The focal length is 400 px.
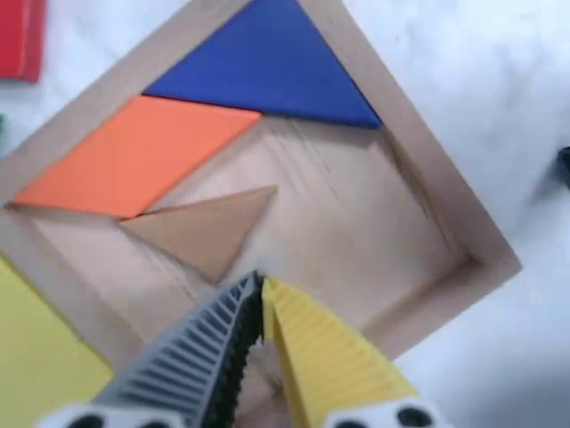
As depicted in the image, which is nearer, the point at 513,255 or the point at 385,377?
the point at 385,377

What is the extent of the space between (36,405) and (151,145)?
0.294 feet

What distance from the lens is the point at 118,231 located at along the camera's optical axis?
0.128m

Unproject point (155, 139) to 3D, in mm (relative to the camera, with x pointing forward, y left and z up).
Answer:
(117, 38, 22)

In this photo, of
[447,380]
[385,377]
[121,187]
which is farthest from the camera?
[447,380]

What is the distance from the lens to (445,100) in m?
0.127

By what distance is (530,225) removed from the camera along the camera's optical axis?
0.134 meters

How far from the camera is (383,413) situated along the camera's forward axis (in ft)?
0.247

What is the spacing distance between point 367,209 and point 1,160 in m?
0.111

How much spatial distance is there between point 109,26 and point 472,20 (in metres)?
0.109

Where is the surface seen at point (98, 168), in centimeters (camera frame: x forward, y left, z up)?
(11.8, 5.5, 1.4)

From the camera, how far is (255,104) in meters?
0.116

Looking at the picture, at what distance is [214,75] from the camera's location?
0.114m

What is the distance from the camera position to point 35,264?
0.398 ft

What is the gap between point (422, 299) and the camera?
0.435 ft

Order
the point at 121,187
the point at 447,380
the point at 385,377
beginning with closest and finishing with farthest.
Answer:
the point at 385,377
the point at 121,187
the point at 447,380

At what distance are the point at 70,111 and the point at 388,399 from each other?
11.1 cm

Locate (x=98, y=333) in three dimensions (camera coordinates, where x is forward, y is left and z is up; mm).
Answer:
(125, 58, -37)

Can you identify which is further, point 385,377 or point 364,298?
point 364,298

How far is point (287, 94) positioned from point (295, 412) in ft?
0.270

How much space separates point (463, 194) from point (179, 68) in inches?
3.61

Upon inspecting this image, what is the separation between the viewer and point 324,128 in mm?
125
